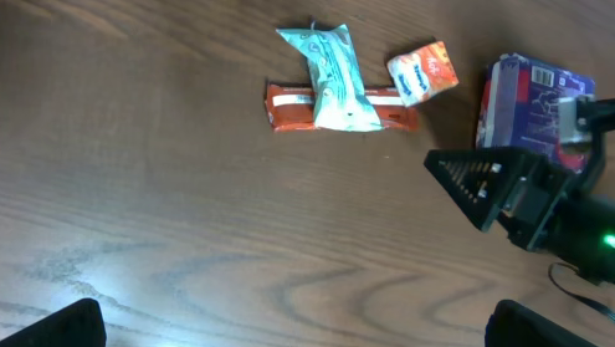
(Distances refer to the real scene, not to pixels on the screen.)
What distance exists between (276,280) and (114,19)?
11.65 inches

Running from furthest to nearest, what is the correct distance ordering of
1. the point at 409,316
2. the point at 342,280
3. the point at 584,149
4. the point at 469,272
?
the point at 469,272 → the point at 409,316 → the point at 342,280 → the point at 584,149

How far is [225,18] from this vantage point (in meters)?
0.400

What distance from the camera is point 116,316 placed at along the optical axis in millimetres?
363

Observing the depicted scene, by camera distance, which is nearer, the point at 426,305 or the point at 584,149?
the point at 584,149

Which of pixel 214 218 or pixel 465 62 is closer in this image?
pixel 214 218

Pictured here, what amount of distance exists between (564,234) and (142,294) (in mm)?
359

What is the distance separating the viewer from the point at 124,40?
0.367 meters

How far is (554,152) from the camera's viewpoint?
1.547ft

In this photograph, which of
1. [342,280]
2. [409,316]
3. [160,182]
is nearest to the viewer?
[160,182]

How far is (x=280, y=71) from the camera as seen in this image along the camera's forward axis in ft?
1.378

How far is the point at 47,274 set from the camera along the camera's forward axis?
1.127 ft

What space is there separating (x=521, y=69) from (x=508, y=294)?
0.928ft

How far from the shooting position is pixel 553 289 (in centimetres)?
55.7

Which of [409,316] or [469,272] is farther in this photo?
[469,272]

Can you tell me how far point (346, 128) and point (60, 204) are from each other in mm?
271

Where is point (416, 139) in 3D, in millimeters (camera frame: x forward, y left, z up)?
(479, -127, 39)

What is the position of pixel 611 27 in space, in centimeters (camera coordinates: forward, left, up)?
(59.7, -43.9, 21.0)

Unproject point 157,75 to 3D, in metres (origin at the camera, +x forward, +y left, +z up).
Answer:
(0.377, 0.143, 0.093)

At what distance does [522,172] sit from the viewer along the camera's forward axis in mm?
290

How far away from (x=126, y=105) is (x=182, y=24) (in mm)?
95

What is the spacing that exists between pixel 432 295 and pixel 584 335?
273 millimetres

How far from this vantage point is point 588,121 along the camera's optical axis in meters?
0.312
